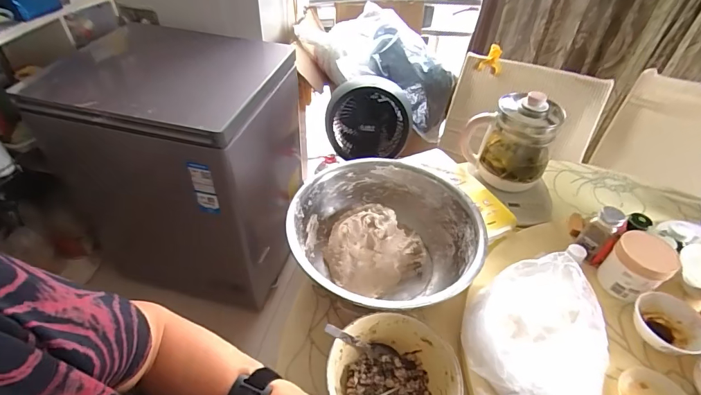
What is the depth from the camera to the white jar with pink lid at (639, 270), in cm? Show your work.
Edge pixels: (609, 294), (664, 240)
Real size across the view ≈ 14.8 cm
Apparent size = √((664 − 609)² + (294 − 240)²) = 77 px
Focal length ≈ 390 px
Depth = focal length × real size ÷ apparent size = 390 × 14.8 ÷ 77 = 75.0 cm
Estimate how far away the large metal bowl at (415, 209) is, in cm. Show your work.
Edge pixels: (285, 234), (487, 234)
Real size across the view ≈ 41.7 cm
Apparent size = 487 − 285 = 202 px
Depth = focal length × real size ÷ apparent size = 390 × 41.7 ÷ 202 = 80.5 cm
